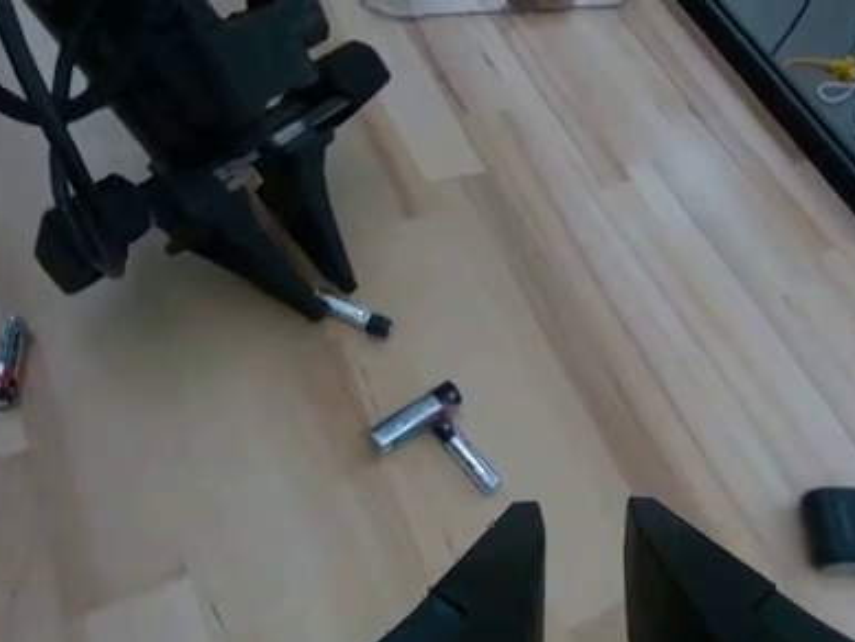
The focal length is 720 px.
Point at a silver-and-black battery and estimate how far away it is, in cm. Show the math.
Location: (403, 425)
Opposite edges: (375, 443), (458, 389)
Size in the image = √((458 - 375)² + (443 - 389)²) = 99 px
True size ≈ 4.9 cm
Depth = focal length · true size / size in the image = 720 · 4.9 / 99 = 35.6 cm
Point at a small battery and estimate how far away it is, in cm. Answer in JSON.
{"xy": [3, 383], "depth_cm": 30.9}
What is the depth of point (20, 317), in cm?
33.2
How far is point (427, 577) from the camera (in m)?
0.316
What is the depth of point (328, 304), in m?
0.365
